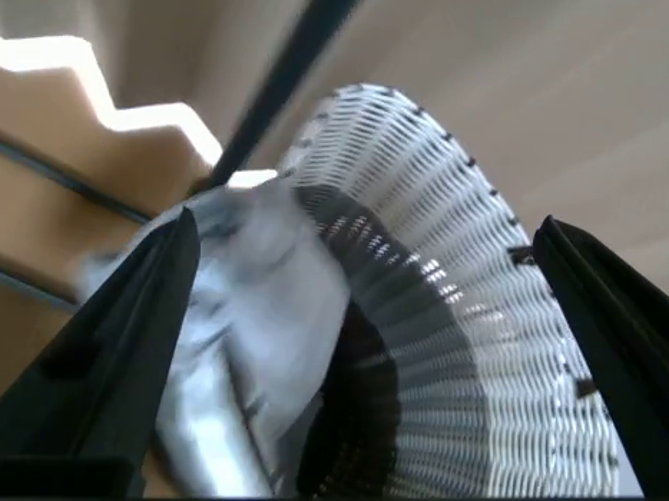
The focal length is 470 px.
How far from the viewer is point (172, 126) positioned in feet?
2.33

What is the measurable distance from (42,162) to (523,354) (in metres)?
0.64

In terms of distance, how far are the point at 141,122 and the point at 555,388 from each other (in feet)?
2.10

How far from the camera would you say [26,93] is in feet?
2.00

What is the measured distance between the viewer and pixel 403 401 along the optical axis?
66.6 cm

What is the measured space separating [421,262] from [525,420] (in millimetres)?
212

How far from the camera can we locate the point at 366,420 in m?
0.71

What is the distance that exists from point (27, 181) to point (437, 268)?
53.3 cm

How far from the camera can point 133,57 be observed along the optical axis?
66.2cm

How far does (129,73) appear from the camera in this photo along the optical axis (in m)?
0.68

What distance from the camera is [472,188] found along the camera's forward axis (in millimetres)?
474

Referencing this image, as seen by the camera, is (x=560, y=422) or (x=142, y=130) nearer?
(x=560, y=422)

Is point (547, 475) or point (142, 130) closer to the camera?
point (547, 475)

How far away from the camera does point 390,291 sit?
63.9 cm

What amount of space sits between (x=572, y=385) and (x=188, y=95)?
65.2 centimetres

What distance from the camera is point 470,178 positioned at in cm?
47.0

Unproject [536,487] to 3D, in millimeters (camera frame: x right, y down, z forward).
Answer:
(211, 247, 478)

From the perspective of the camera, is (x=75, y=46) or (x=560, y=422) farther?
(x=75, y=46)

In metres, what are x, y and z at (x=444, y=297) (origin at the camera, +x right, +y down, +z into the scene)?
(0.137, 0.058, 0.575)

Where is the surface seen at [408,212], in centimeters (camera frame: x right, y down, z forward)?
(9.0, -4.5, 55.6)

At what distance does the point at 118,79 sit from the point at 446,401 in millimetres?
645
